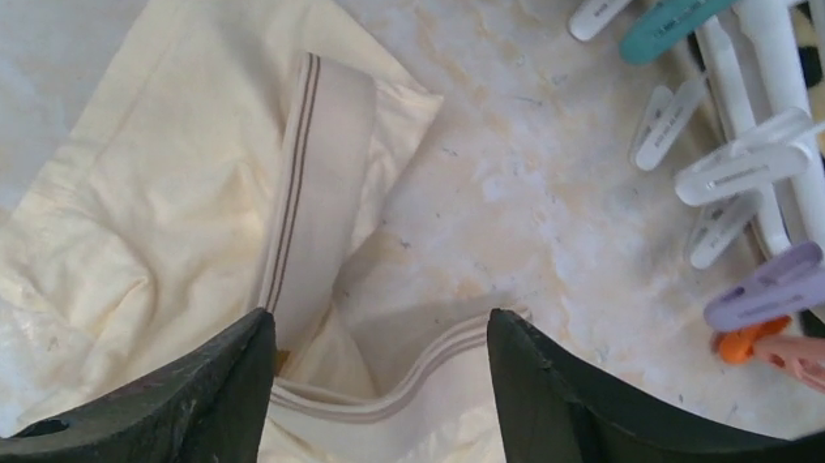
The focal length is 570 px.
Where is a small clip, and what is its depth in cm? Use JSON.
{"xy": [766, 157], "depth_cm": 21.7}
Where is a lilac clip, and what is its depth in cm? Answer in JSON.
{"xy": [793, 283], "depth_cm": 24.4}
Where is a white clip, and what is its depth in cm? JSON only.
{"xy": [727, 215], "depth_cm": 34.7}
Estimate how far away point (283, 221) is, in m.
0.23
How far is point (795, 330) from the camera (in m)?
0.36
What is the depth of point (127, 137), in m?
0.24
